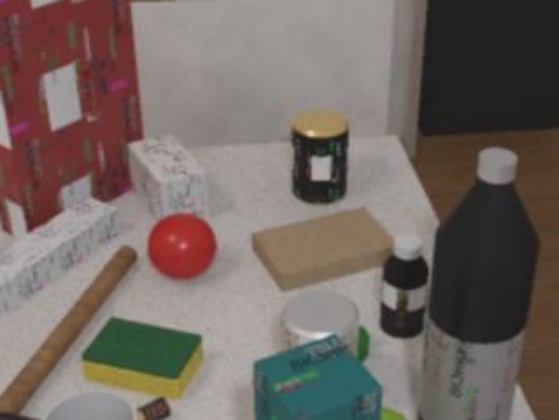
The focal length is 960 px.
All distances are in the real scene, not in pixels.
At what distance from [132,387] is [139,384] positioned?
0.036 ft

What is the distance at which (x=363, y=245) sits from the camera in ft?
3.760

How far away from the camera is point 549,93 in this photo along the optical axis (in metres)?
2.826

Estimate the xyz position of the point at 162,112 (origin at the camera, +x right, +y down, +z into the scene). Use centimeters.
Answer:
(-18.0, -15.0, 149.8)

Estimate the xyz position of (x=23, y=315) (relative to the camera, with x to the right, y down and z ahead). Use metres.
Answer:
(-0.283, 0.118, 1.082)

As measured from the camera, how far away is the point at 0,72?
1081 mm

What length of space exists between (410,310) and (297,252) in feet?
0.583

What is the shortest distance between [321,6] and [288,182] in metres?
0.295

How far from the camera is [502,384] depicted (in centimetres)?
82.3

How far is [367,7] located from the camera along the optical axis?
4.746 ft

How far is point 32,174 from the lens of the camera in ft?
3.821

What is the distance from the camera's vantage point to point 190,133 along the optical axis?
4.997 ft

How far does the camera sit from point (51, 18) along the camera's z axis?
1.109 metres

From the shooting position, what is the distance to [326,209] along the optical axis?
1.266 meters

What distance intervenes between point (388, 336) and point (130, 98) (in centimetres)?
46.7

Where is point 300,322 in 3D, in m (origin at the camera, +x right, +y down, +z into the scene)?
(0.020, 0.106, 0.891)

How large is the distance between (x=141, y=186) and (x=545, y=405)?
1.037 meters
